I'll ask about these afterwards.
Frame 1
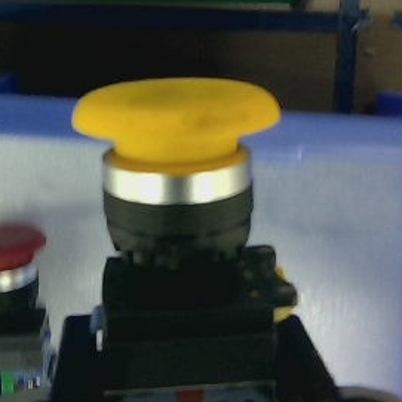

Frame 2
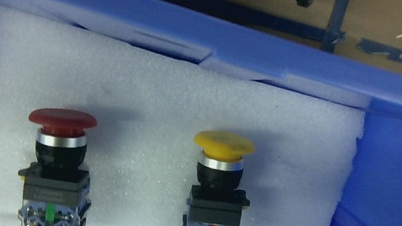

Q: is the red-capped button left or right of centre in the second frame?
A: left
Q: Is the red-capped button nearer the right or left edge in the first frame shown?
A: left
